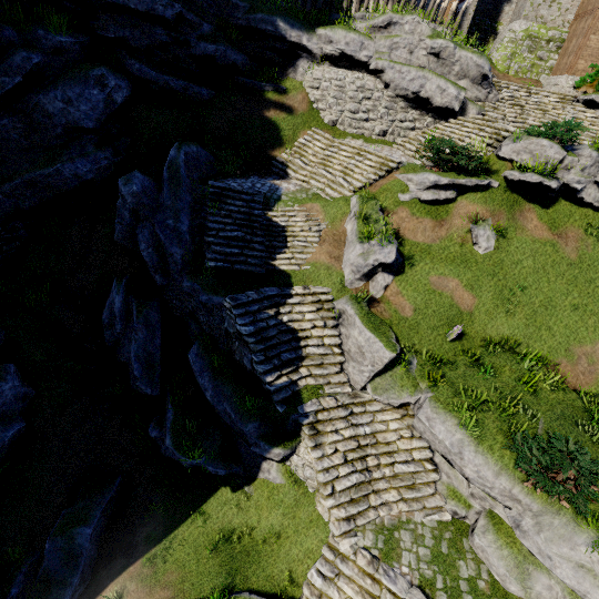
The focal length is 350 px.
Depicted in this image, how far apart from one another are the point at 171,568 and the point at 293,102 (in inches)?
804

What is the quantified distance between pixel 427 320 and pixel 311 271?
15.2 feet

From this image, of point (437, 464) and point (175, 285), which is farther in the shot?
point (175, 285)

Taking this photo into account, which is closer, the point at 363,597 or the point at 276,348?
the point at 363,597

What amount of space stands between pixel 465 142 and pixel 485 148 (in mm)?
2553

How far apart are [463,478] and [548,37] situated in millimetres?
26554

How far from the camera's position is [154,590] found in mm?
9352

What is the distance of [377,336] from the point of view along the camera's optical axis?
458 inches

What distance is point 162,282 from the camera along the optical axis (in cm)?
1383

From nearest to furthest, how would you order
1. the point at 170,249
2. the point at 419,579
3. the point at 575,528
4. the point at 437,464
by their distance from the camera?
1. the point at 575,528
2. the point at 419,579
3. the point at 437,464
4. the point at 170,249

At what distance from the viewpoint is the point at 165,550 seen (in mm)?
10313

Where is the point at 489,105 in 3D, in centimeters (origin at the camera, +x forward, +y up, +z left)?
(1954, 1007, -994)

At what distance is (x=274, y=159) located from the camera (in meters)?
17.9

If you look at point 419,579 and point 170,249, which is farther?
point 170,249

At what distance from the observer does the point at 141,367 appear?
12724 millimetres

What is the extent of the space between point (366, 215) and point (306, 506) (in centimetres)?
1048

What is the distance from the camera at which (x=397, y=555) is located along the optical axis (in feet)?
29.9

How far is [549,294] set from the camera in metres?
13.6

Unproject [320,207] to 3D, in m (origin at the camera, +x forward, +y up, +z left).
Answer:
(14.90, 3.72, -0.82)

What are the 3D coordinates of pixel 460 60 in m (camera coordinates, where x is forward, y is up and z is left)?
(18.27, 11.58, -7.83)

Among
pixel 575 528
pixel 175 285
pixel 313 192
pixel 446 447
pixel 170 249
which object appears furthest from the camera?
pixel 313 192

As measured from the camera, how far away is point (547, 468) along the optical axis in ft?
28.7

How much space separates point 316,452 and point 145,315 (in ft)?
25.9
